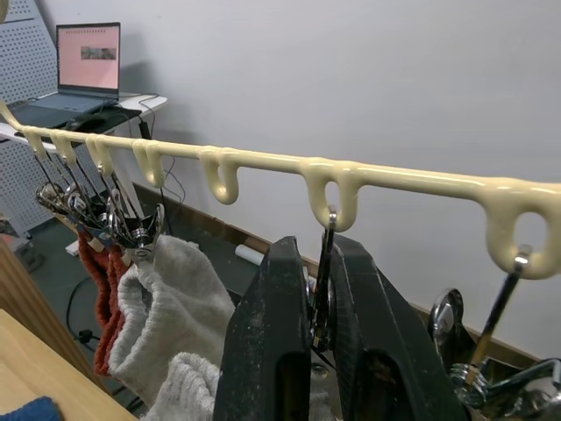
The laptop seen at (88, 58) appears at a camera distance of 1149 mm.
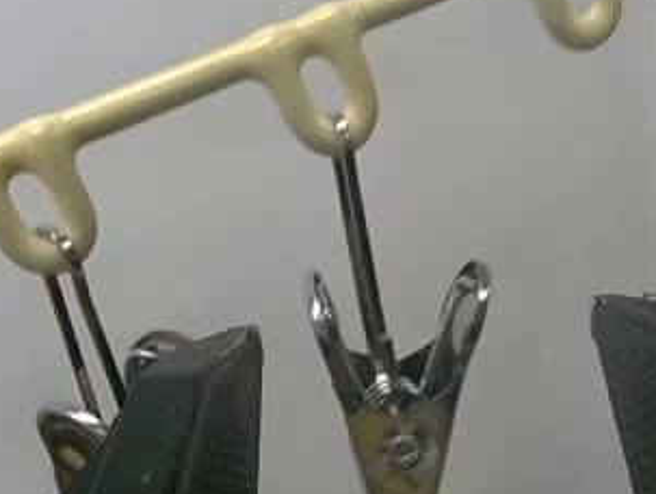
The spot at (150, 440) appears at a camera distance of 76 mm.
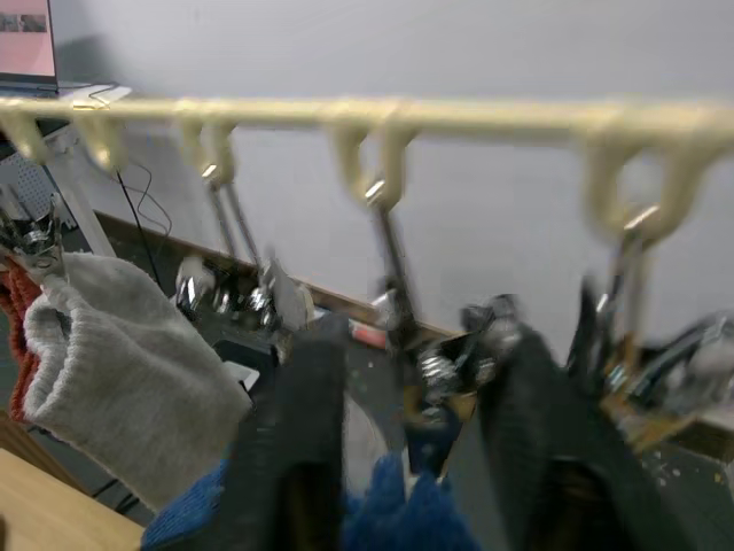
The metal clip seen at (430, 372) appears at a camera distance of 88 mm.
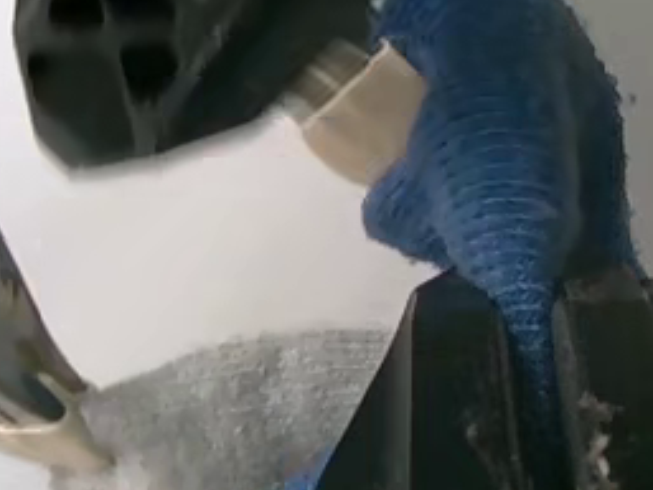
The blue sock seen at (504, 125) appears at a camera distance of 102 mm.
